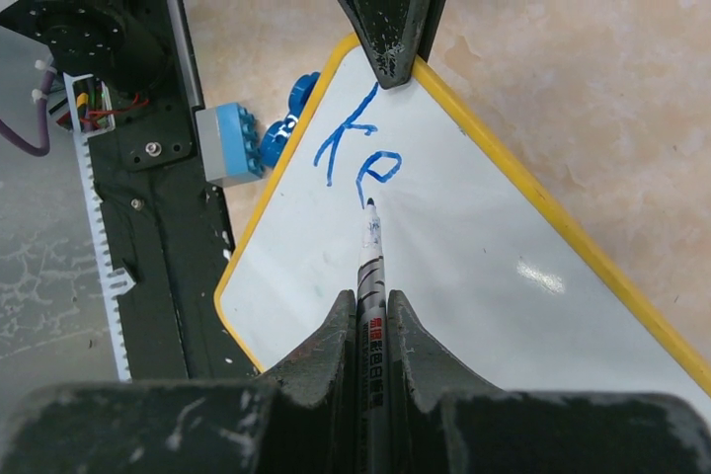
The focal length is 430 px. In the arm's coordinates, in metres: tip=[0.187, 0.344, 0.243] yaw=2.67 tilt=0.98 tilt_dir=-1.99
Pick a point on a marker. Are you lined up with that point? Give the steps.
Marker: at (371, 325)
Going straight down, the gripper lands at: (398, 292)
Gap right in the image ~ 0.002 m
Gap up in the image ~ -0.006 m
Image right, in the arm's axes = (cos(yaw), sin(yaw)) = (cos(2.67), sin(2.67)) = (-0.891, 0.454)
Image up, in the arm's axes = (-sin(yaw), cos(yaw)) = (-0.454, -0.891)
Move = gap right * image right + gap up * image up = 0.002 * (-0.891, 0.454) + (-0.006) * (-0.454, -0.891) = (0.001, 0.006) m
New position = tip + move = (0.187, 0.344) + (0.001, 0.006) = (0.188, 0.350) m
Length of the move = sqrt(0.001**2 + 0.006**2) = 0.006 m
Lined up (within 0.02 m)? 0.006 < 0.02, so yes
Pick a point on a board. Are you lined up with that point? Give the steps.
Board: at (522, 298)
Going straight down, the gripper lands at: (398, 292)
Gap right in the image ~ 0.059 m
Gap up in the image ~ 0.000 m
Image right, in the arm's axes = (cos(yaw), sin(yaw)) = (cos(2.67), sin(2.67)) = (-0.891, 0.454)
Image up, in the arm's axes = (-sin(yaw), cos(yaw)) = (-0.454, -0.891)
Move = gap right * image right + gap up * image up = 0.059 * (-0.891, 0.454) + 0.000 * (-0.454, -0.891) = (-0.053, 0.027) m
New position = tip + move = (0.187, 0.344) + (-0.053, 0.027) = (0.134, 0.371) m
Length of the move = sqrt((-0.053)**2 + 0.027**2) = 0.059 m
Lined up (within 0.02 m)? 0.059 >= 0.02, so no
